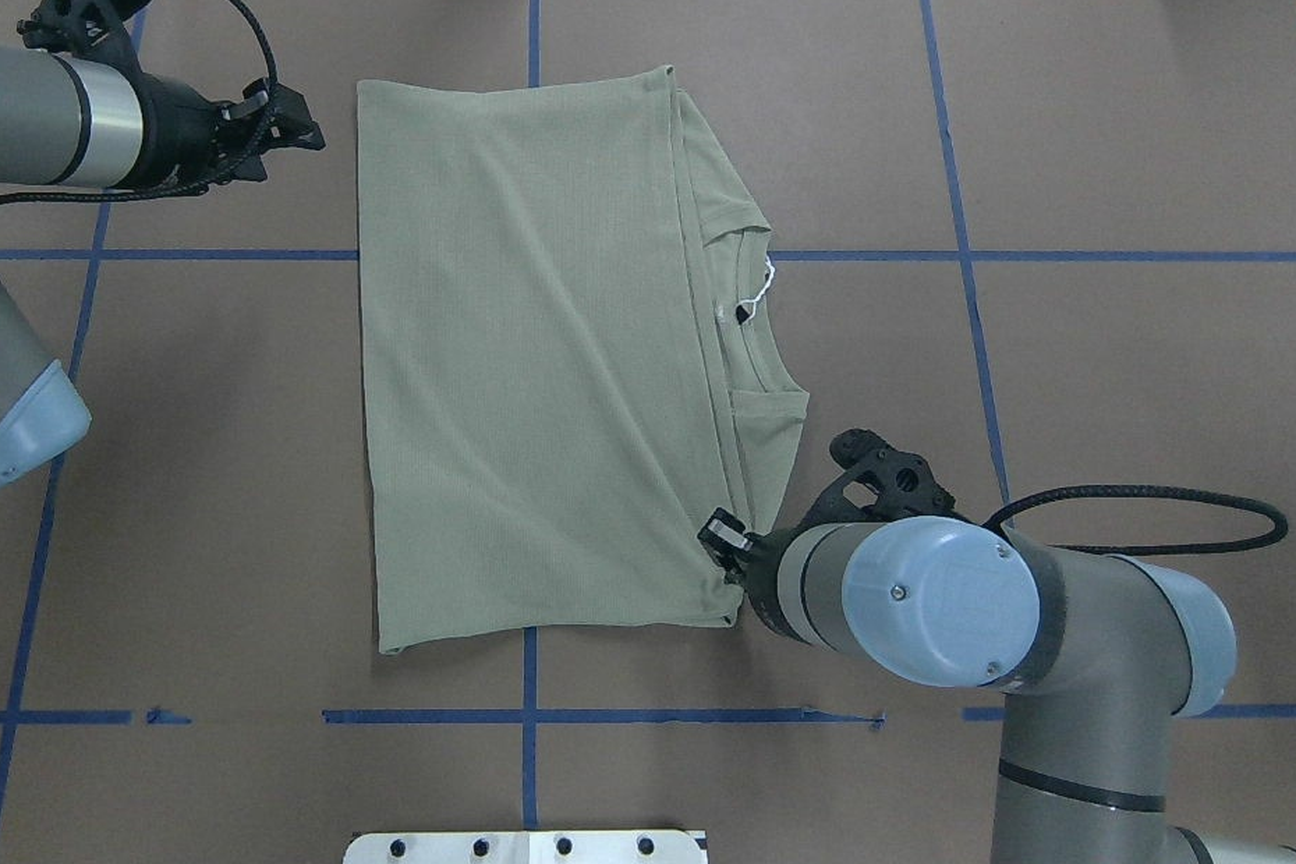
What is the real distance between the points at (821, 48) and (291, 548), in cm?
70.1
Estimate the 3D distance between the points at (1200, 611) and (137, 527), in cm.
73.8
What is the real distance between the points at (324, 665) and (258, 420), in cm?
21.7
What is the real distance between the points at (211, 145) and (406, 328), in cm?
26.2
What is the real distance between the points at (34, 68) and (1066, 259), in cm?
83.9
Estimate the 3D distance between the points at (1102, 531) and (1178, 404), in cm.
14.1
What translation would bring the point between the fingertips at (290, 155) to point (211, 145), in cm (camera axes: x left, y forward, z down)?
1.7, -12.9, 2.2
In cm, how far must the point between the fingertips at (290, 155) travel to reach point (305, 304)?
16.2
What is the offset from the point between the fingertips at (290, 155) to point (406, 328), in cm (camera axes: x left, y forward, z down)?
-7.7, 8.9, 13.2
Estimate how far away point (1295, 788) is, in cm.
74.6
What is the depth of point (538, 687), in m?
0.764
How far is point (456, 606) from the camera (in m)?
0.754
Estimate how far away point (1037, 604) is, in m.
0.445
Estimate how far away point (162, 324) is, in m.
0.868
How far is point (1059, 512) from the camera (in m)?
0.820
